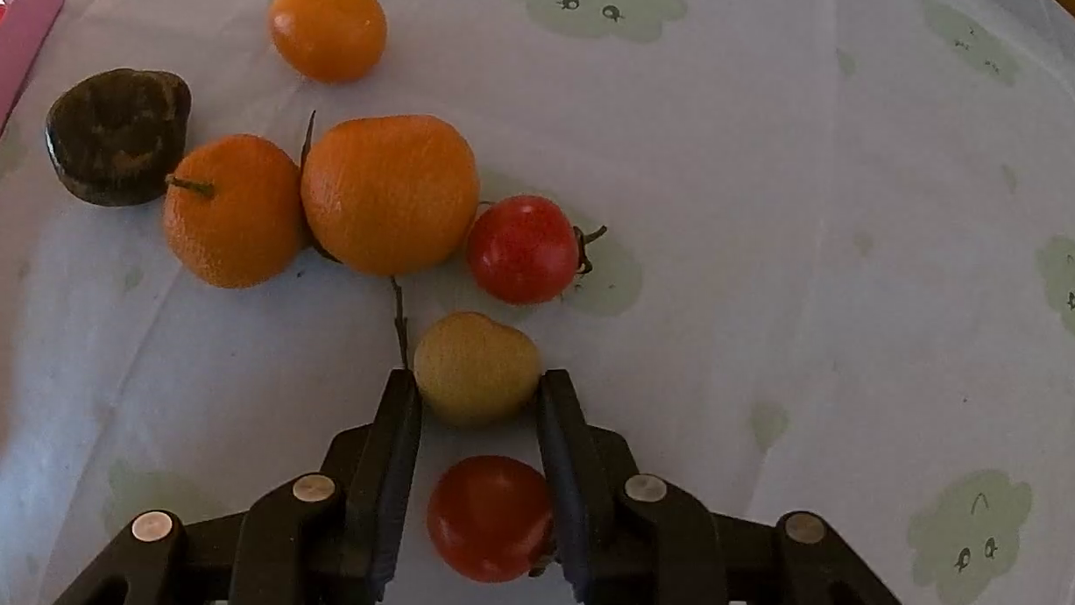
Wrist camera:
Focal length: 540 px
With a dark bar growing down from the image's top, would the dark fruit located at [119, 137] stay uncovered longer than the yellowish fruit located at [477, 367]? -> no
To check whether a tray fits between them, you run a ruler from the dark fruit located at [119, 137] toward the yellowish fruit located at [477, 367]. Which way in the picture does it point, right or left? -> right
Would a gripper nudging the dark fruit located at [119, 137] straight to the image's vertical midline push it right or left? -> right
